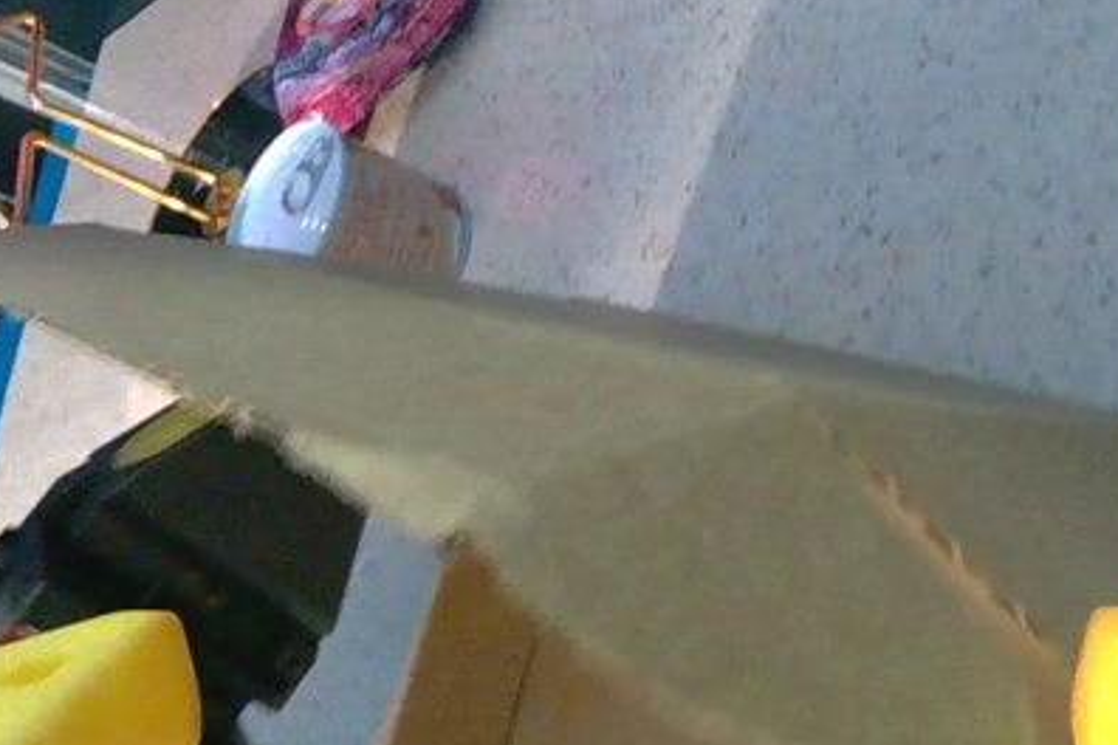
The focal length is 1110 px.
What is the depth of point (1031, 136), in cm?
29.4
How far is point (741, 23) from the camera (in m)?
0.383
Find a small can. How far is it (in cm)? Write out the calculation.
Location: (320, 193)
Edge pixels: (249, 177), (464, 212)
Size in pixels = √((464 − 249)² + (212 − 177)²) = 218 px
Actual size ≈ 8.7 cm
Depth = focal length × actual size / size in pixels = 1110 × 8.7 / 218 = 44.3 cm
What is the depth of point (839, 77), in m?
0.345
